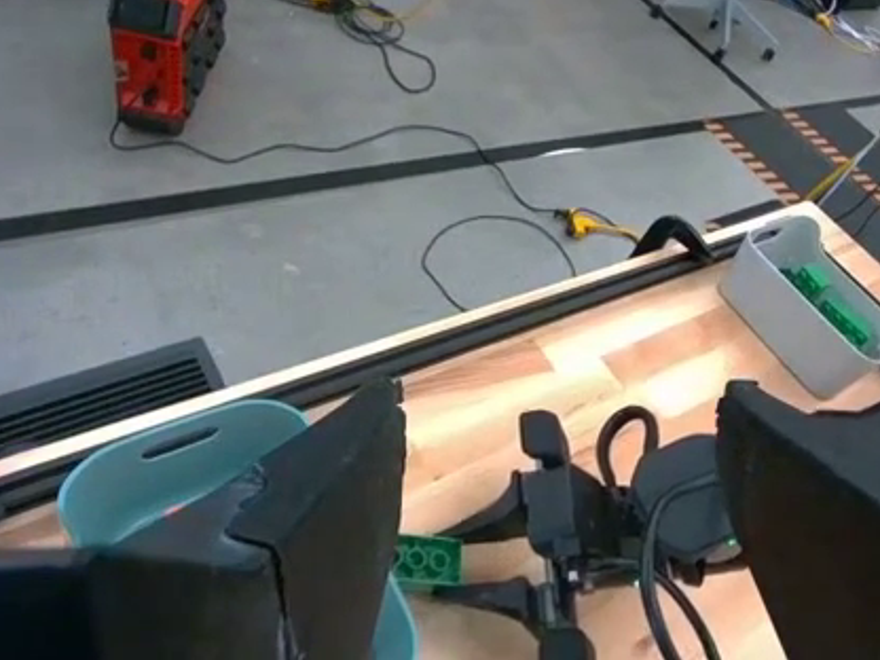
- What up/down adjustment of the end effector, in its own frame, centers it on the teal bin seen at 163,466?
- Down by 20cm
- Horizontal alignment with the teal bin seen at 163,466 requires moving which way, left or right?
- Left
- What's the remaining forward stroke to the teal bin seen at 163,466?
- 28cm
